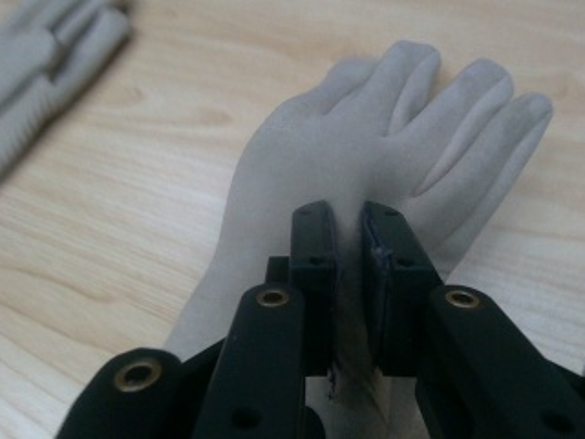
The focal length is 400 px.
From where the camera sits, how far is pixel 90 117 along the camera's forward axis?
0.198m

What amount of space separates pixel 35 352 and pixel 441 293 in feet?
0.471

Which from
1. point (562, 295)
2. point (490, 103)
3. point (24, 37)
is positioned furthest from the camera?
point (24, 37)

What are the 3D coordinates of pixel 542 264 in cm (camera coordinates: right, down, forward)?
(9.2, 1.7, 14.3)

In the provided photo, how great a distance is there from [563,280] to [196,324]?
130 millimetres

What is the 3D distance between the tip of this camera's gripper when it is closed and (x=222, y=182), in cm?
7.7

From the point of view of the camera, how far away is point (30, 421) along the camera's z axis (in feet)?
0.437

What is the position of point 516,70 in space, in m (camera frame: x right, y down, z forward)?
(0.110, -0.073, 0.190)

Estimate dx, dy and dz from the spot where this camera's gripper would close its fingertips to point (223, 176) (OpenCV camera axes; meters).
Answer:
(-0.042, -0.025, 0.062)

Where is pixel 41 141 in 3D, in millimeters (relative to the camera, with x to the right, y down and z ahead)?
(-120, -37, 193)

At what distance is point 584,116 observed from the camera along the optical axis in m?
0.174

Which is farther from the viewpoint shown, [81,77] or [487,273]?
[81,77]

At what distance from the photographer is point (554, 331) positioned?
0.429 feet

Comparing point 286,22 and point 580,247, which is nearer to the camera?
point 580,247

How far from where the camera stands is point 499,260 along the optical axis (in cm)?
14.4

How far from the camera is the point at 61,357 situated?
142mm

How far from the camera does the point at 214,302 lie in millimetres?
136

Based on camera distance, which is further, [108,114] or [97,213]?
[108,114]

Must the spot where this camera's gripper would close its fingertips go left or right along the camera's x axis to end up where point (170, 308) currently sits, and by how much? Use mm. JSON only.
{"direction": "left", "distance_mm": 56}

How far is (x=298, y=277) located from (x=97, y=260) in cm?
11.5

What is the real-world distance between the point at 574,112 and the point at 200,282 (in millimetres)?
180

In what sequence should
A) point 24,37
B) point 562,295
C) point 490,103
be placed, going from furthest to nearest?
1. point 24,37
2. point 490,103
3. point 562,295

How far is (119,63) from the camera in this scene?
0.216 m

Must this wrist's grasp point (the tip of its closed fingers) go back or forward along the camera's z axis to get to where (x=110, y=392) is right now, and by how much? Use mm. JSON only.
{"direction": "back", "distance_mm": 58}

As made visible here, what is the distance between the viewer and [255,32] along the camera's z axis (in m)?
0.219

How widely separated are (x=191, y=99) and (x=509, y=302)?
16.6 centimetres

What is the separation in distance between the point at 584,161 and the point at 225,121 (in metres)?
0.158
